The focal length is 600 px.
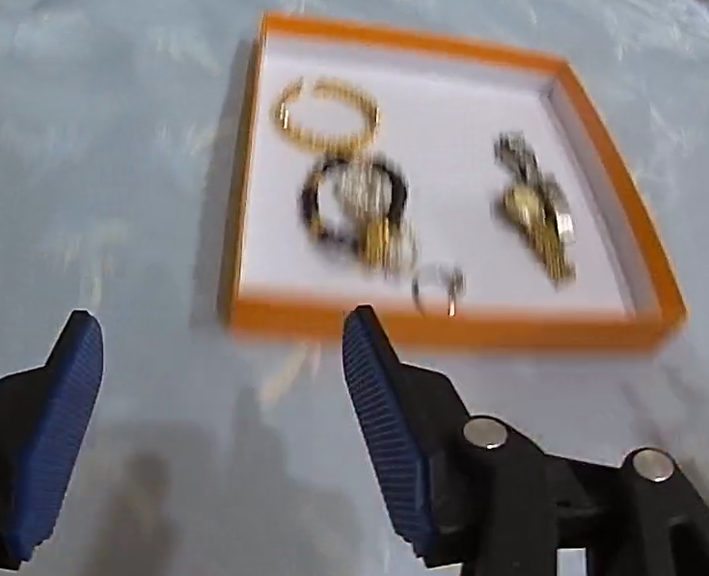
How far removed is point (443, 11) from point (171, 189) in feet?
0.761

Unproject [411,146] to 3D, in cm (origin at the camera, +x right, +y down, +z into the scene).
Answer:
(3.3, -7.7, 32.2)

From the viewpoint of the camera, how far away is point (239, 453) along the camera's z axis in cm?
19.8

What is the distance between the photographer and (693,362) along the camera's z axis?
271 millimetres

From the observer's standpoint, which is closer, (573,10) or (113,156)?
(113,156)

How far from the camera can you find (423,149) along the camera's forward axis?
0.322 m

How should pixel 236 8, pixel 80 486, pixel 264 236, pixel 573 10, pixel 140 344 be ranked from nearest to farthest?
pixel 80 486 < pixel 140 344 < pixel 264 236 < pixel 236 8 < pixel 573 10

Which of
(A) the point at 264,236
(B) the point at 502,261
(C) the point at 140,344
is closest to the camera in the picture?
(C) the point at 140,344

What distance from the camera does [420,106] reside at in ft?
1.127

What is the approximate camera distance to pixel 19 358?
0.196 metres

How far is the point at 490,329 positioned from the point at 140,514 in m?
0.144

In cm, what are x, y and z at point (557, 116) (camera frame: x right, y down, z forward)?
(13.8, -10.6, 36.8)

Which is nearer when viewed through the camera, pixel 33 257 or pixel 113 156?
pixel 33 257

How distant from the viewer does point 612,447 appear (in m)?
0.231

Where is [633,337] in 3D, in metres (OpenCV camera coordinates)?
(0.128, 0.027, 0.251)

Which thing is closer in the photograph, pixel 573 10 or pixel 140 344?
pixel 140 344

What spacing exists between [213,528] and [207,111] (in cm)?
21.8

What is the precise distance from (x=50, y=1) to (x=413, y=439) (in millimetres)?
362

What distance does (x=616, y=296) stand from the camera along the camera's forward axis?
287 mm

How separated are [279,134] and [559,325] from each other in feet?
0.566

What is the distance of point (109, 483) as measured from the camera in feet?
0.587

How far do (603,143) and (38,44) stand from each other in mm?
341

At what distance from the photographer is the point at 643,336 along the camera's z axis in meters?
0.252
